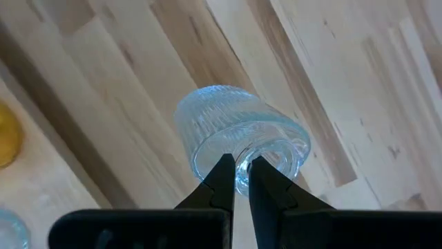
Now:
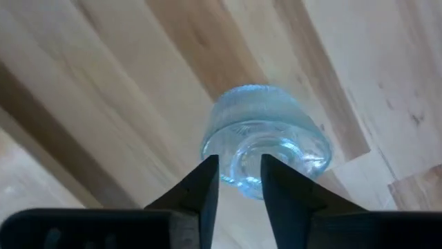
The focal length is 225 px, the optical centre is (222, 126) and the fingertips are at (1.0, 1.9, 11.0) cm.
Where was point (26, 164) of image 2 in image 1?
[65, 176]
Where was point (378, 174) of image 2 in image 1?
[365, 200]
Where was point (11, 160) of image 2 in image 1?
[53, 173]
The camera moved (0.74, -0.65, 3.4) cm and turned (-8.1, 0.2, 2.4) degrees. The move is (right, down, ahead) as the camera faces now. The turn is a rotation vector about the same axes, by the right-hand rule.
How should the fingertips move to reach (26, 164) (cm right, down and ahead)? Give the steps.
In image 1: (65, 176)
Lens distortion: small
Corrected for the turn = (65, 176) rotated by (8.1, -0.2, -2.4) degrees = (69, 150)
Disparity in x = 69 - 26 = 43 px
Pixels from centre = 69 - 222 = -153 px
Depth = (focal length * move right - pixels from centre * move ahead) / disparity = (225 * 0.74 - (-153) * 3.4) / 43 = (166.5 - (-520.2)) / 43 = 686.7 / 43 = 16.0 cm
Right of the camera: about -14.2 cm
Down from the camera: about 2.7 cm
Offset = (right, down, depth) - fingertips = (-14.2, 2.7, 16.0) - (1.0, 1.9, 11.0) = (-15.2, 0.8, 5.0) cm
Between the fingers? no
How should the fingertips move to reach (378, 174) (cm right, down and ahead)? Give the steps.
In image 1: (365, 200)
Lens distortion: small
Corrected for the turn = (365, 200) rotated by (8.1, -0.2, -2.4) degrees = (361, 160)
Disparity in x = 361 - 378 = -17 px
Pixels from centre = 361 - 222 = 139 px
Depth = (focal length * move right - pixels from centre * move ahead) / disparity = (225 * 0.74 - 139 * 3.4) / (-17) = (166.5 - 472.6) / (-17) = -306.1 / (-17) = 18.0 cm
Right of the camera: about 12.7 cm
Down from the camera: about 3.9 cm
Offset = (right, down, depth) - fingertips = (12.7, 3.9, 18.0) - (1.0, 1.9, 11.0) = (11.7, 2.0, 7.0) cm
Between the fingers? no
